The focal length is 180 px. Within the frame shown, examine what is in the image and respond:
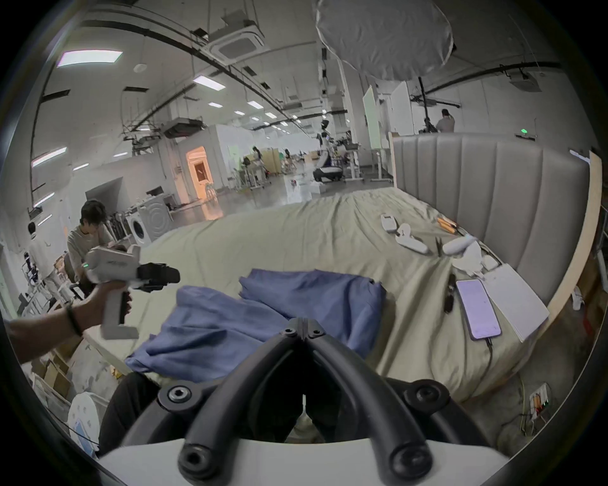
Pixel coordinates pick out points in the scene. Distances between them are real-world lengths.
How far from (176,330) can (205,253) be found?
0.447 metres

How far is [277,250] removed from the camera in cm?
63.4

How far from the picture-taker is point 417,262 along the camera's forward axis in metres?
0.426

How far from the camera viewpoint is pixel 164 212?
2400mm

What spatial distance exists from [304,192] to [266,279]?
346.4 centimetres

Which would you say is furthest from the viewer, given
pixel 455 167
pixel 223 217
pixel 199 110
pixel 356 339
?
pixel 199 110

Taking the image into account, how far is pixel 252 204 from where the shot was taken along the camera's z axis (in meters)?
3.834

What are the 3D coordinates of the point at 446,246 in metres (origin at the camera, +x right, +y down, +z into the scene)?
(0.424, 0.008, 0.428)

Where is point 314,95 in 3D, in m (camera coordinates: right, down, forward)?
(0.407, -5.989, 5.653)

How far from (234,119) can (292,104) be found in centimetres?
245.7

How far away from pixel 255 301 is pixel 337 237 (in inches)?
14.43

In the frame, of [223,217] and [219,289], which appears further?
[223,217]

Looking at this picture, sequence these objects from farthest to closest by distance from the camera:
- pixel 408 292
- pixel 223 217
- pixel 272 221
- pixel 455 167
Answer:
pixel 223 217
pixel 272 221
pixel 455 167
pixel 408 292

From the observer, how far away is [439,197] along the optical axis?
61.3 cm

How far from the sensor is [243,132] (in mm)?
6372

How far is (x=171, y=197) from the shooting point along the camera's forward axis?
5.979 metres

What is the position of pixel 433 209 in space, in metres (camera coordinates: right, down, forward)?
(0.578, -0.150, 0.658)

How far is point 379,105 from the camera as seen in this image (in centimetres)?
293.4

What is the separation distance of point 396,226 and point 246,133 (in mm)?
7830

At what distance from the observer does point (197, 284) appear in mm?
525

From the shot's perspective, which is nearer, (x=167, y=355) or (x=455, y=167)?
(x=167, y=355)

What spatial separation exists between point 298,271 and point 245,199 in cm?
445.5

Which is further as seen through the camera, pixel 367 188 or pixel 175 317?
pixel 367 188
